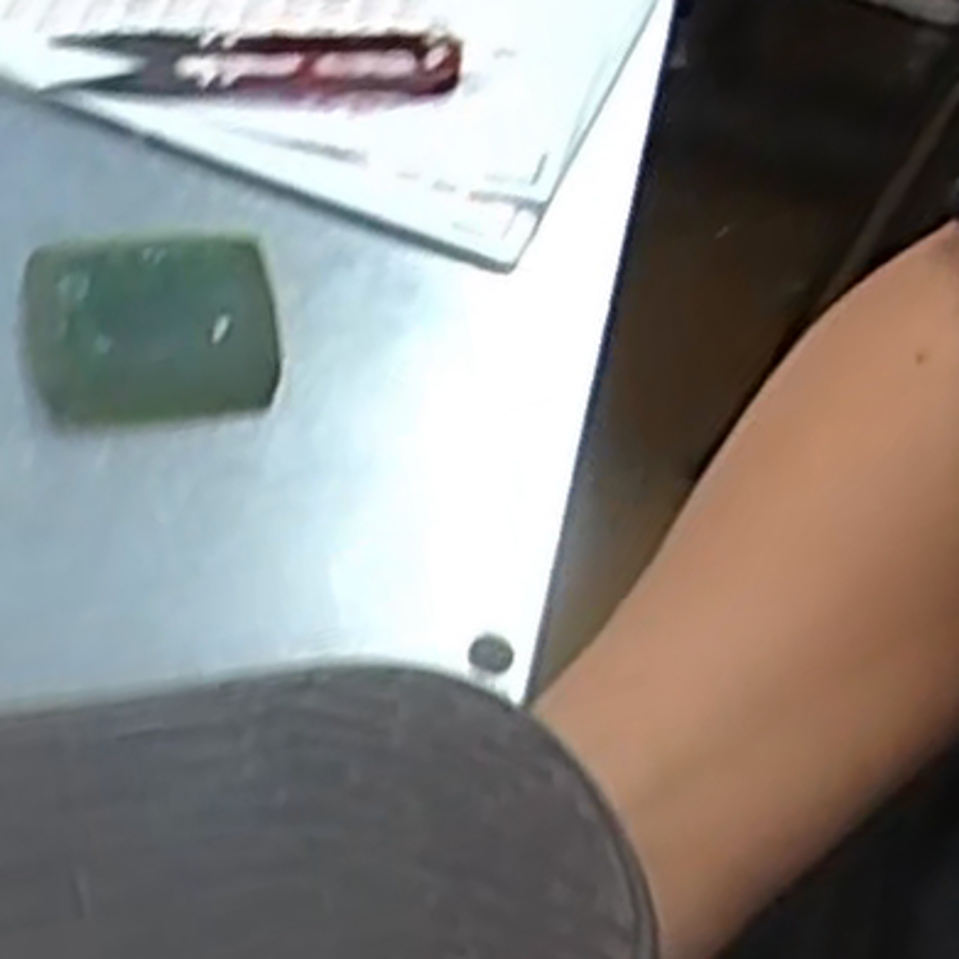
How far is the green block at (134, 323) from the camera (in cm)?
48.8
